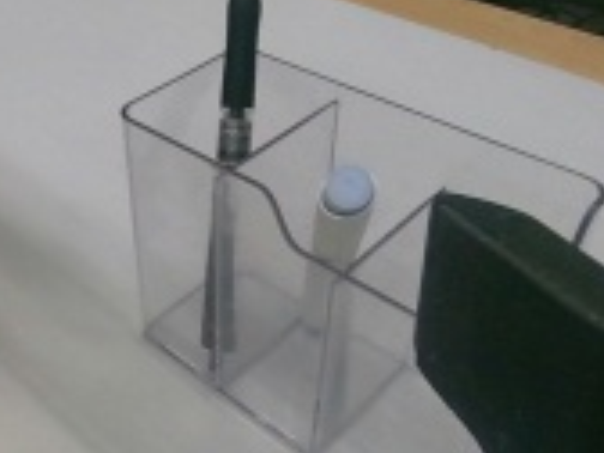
the depth at pixel <587, 300> in cm? Number only. -> 8.1
the depth at pixel <397, 386> in cm? Number only. -> 22.2
the depth at pixel <52, 368> in cm? Number only. -> 28.7
the depth at pixel <497, 285> in cm? Number only. -> 9.1
the depth at pixel <555, 152> in cm? Number only. -> 42.7
